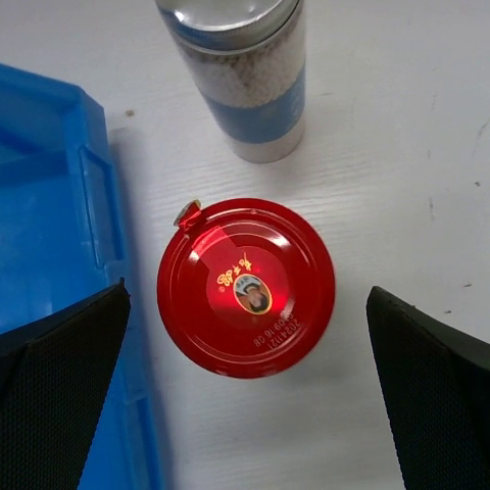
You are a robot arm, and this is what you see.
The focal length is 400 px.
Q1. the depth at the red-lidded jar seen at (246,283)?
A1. 14cm

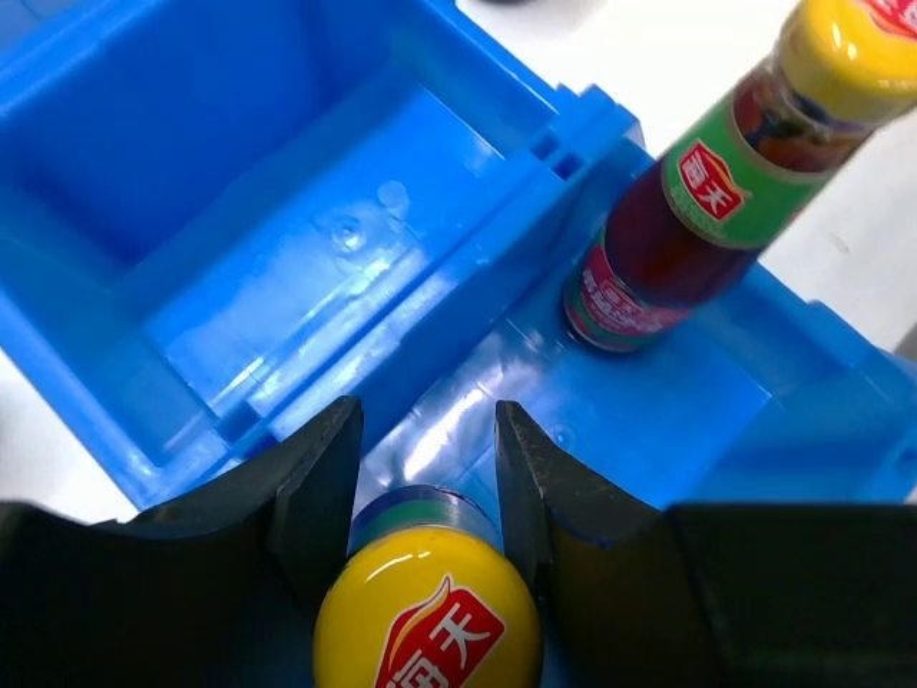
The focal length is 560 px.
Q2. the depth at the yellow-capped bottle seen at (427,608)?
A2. 8cm

